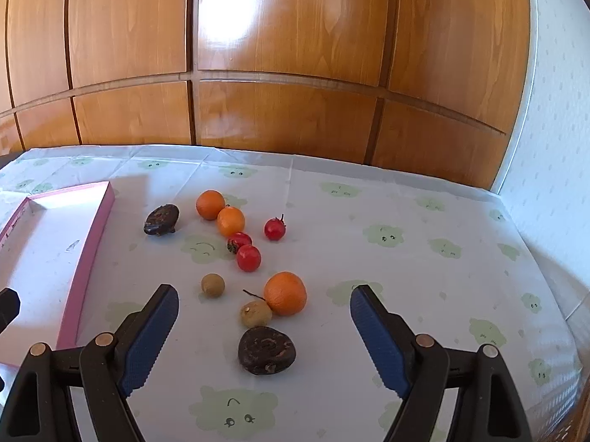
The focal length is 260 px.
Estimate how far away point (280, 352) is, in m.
0.179
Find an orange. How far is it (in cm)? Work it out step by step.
Pixel: (284, 294)
Endpoints: (269, 306), (302, 282)
Span in the image = √((302 − 269)² + (306 − 282)²) = 41 px
Actual span ≈ 3.7 cm
Depth = focal length × actual span ÷ span in the image = 260 × 3.7 ÷ 41 = 23.5 cm
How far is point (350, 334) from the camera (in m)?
0.218
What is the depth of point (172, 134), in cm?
54.9
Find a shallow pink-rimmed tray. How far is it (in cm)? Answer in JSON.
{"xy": [61, 251], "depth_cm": 26.0}
